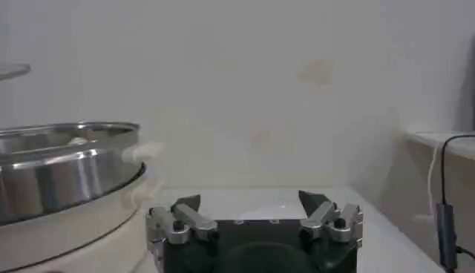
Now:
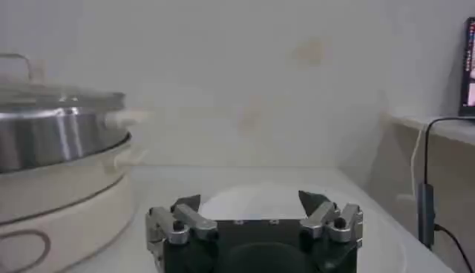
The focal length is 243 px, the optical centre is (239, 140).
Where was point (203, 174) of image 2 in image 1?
[215, 197]
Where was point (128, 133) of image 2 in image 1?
[142, 164]
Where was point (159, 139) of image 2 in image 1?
[170, 162]
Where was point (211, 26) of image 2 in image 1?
[220, 50]
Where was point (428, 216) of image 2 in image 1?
[449, 238]
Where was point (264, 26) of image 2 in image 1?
[272, 48]
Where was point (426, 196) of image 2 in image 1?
[446, 218]
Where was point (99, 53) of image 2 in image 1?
[111, 79]
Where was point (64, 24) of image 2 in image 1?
[79, 53]
